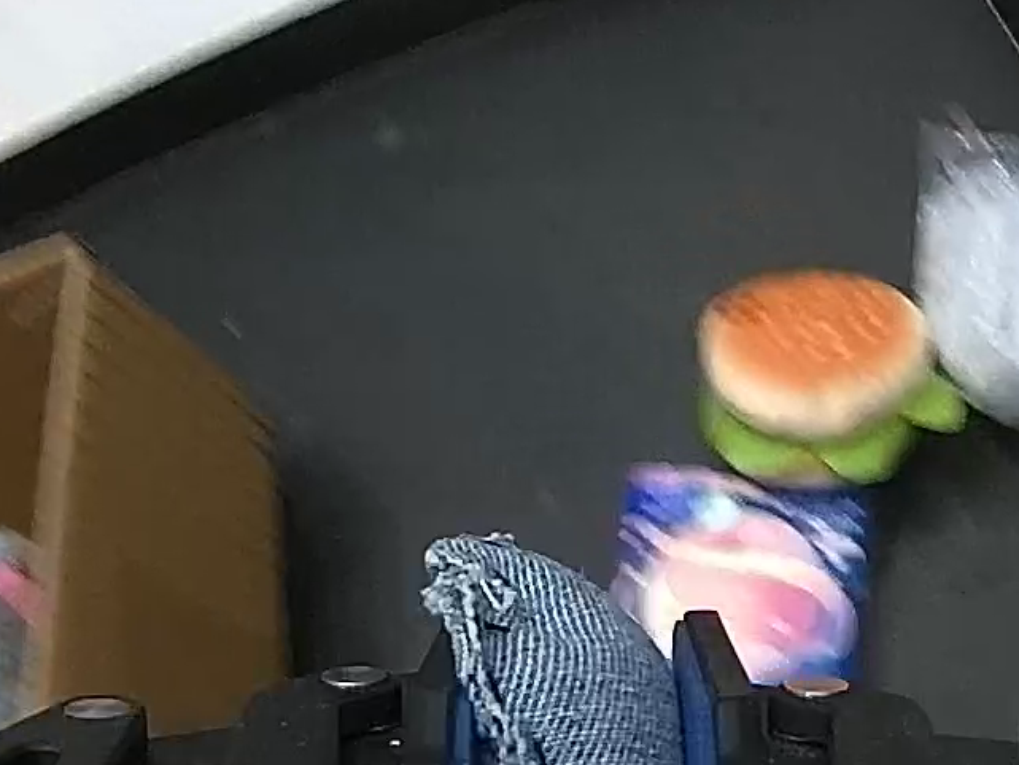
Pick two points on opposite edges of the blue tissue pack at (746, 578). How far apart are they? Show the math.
True span ~ 4.8 cm
Edge pixels: (618, 554), (861, 600)
Span in pixels = sqrt((861 - 618)**2 + (600 - 554)**2) = 247 px
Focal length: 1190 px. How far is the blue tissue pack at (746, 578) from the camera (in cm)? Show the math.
Distance = focal length * true span / span in pixels = 1190 * 4.8 / 247 = 23.1 cm
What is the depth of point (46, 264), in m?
0.22
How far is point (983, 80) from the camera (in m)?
0.29
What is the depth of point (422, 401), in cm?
28.5
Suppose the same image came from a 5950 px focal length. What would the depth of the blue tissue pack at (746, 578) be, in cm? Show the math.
Distance = focal length * true span / span in pixels = 5950 * 4.8 / 247 = 115.6 cm
